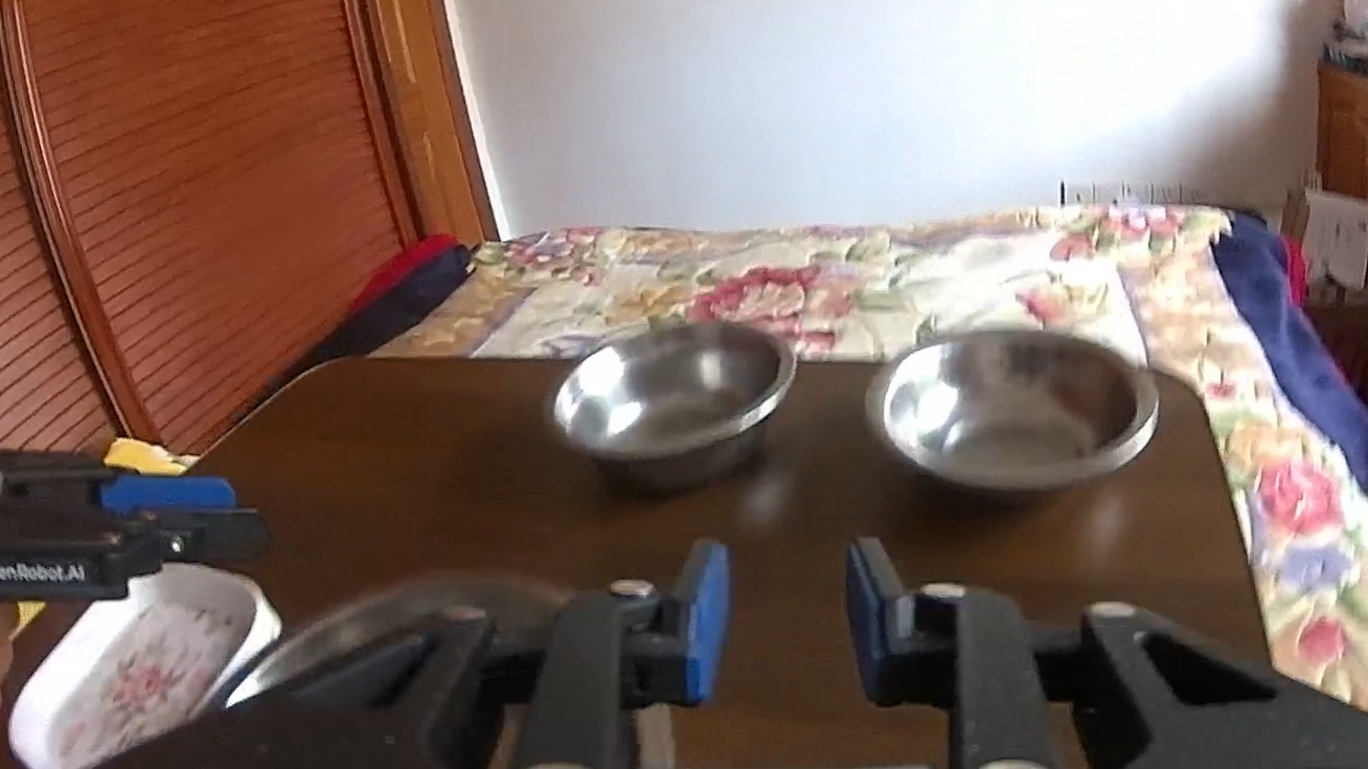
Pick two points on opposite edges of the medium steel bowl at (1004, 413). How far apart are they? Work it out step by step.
True size ~ 12.7 cm
Edges: (869, 412), (1157, 412)
Size in the image = 1157 - 869 = 288 px
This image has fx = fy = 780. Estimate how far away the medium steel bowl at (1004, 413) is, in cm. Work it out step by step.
Depth = focal length * true size / size in the image = 780 * 12.7 / 288 = 34.4 cm
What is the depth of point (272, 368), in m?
1.035
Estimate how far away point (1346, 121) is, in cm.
148.8
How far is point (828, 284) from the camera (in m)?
1.242
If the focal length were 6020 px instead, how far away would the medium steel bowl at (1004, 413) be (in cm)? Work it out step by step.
Depth = focal length * true size / size in the image = 6020 * 12.7 / 288 = 265.5 cm
